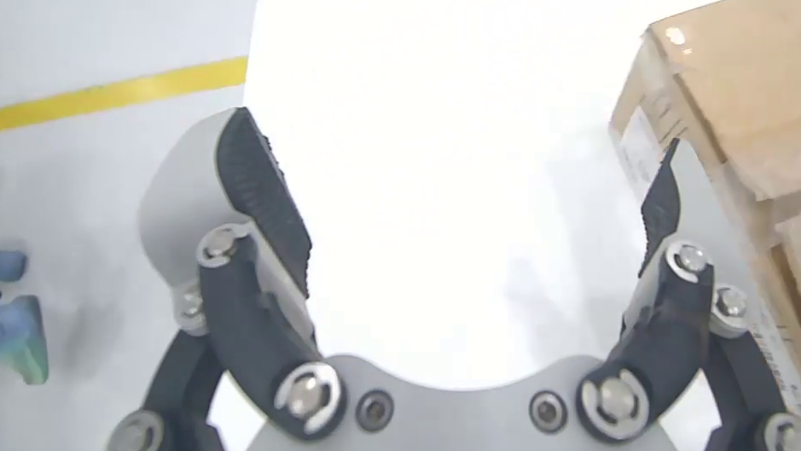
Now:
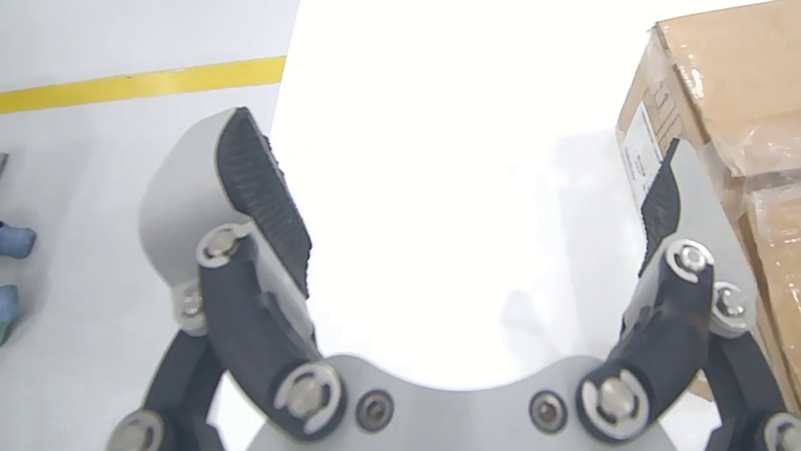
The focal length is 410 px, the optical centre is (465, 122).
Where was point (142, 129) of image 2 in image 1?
[121, 140]
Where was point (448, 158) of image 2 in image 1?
[431, 164]
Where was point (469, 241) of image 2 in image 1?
[459, 252]
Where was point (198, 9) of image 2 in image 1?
[166, 10]
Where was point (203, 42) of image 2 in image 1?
[175, 44]
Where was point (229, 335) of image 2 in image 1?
on the gripper
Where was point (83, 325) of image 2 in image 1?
[84, 344]
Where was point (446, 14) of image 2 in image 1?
[418, 6]
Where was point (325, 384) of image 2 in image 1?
on the gripper
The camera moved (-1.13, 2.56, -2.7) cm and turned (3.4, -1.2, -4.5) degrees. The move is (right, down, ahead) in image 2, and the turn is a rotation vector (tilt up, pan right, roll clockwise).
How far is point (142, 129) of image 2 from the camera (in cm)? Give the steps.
Same point in image 1: (121, 140)
Lens distortion: too large to triangulate
Estimated depth ≈ 128.5 cm
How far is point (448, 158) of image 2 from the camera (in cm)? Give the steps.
Same point in image 1: (431, 164)
Lens distortion: small
Corrected for the turn = (431, 164) rotated by (-3.4, 1.2, 4.5) degrees = (435, 186)
Disparity in y = 186 - 158 = 28 px
Pixels from centre = 186 - 122 = 64 px
Depth = (focal length × move down - pixels from centre × move ahead) / disparity = (410 × 2.56 - 64 × (-2.7)) / 28 = (1049.6 - (-172.8)) / 28 = 1222.4 / 28 = 43.7 cm
